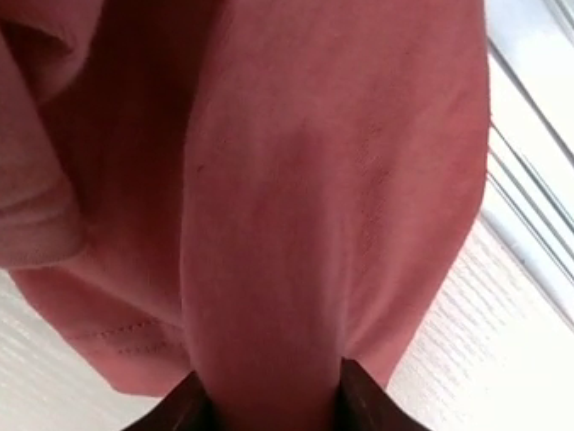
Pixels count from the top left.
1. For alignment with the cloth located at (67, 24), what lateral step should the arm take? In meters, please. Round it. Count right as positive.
-0.03
